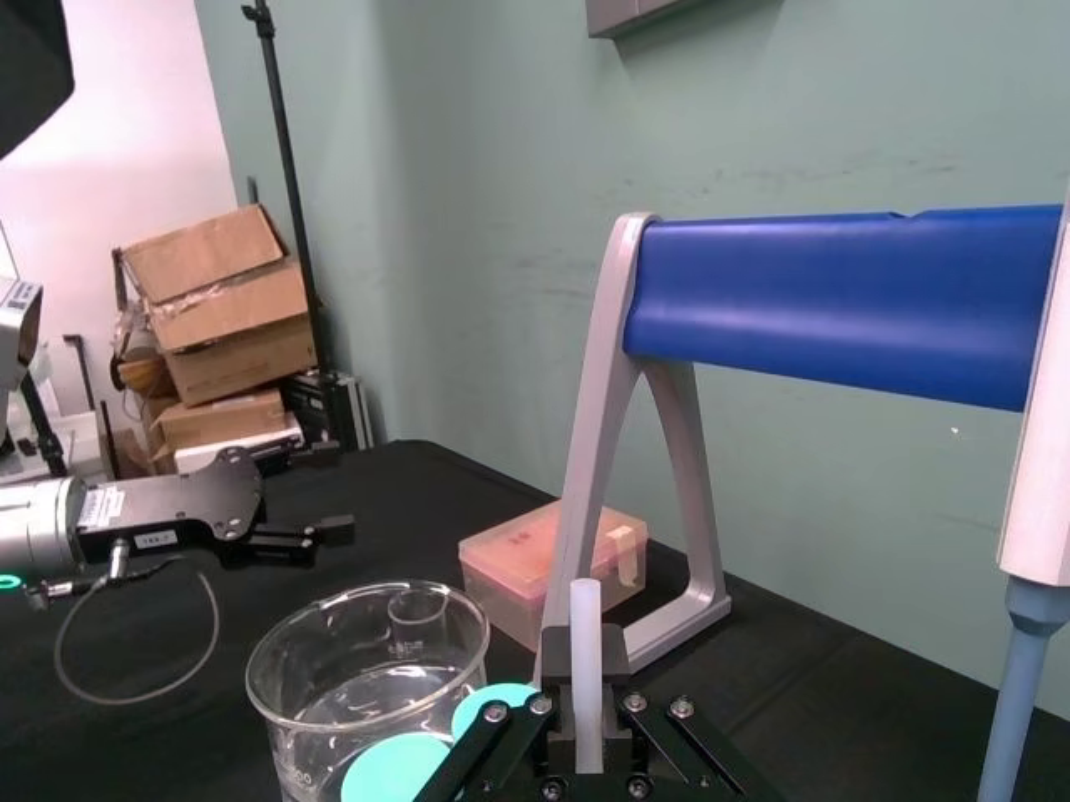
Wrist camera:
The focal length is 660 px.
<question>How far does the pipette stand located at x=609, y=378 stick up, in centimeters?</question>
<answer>26.0 cm</answer>
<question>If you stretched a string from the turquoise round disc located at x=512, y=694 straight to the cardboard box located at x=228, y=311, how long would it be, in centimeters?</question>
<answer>166.1 cm</answer>
